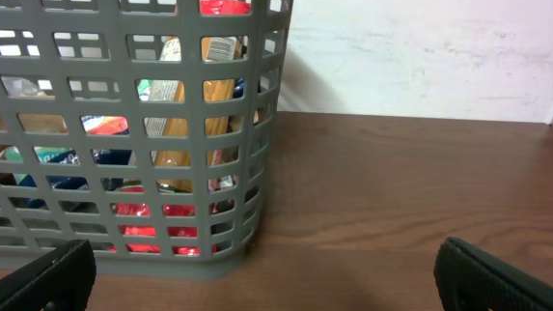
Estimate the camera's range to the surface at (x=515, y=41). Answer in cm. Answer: approximately 56 cm
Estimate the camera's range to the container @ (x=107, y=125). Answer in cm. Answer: approximately 29 cm
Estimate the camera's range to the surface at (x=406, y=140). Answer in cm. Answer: approximately 55 cm
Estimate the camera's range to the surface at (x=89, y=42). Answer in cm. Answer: approximately 39 cm
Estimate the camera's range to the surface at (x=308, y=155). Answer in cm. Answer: approximately 48 cm
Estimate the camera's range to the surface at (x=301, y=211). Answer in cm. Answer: approximately 37 cm
